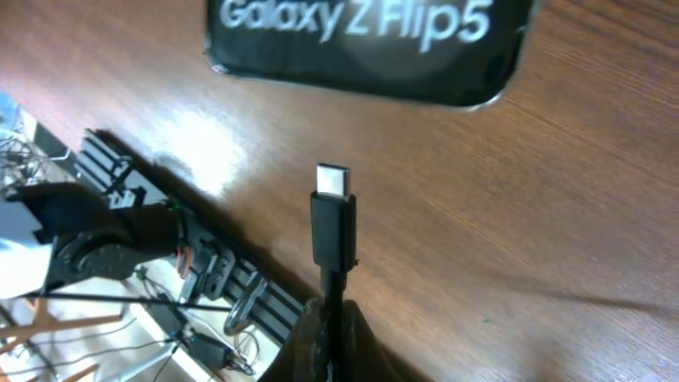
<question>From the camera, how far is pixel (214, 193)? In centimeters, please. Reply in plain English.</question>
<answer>Pixel (214, 193) sits 40.8 centimeters from the camera.</answer>
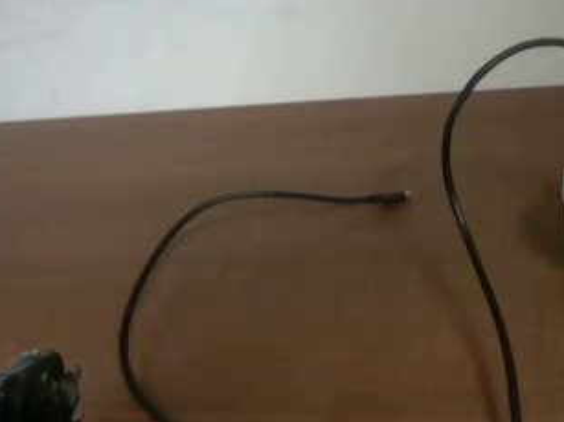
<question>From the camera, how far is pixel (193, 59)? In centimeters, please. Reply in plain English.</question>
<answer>Pixel (193, 59) sits 62.1 centimeters from the camera.</answer>
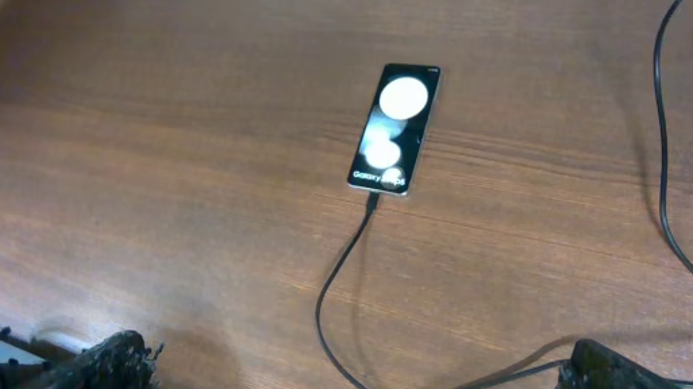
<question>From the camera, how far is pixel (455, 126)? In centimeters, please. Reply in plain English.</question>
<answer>Pixel (455, 126) sits 48.3 centimeters from the camera.</answer>
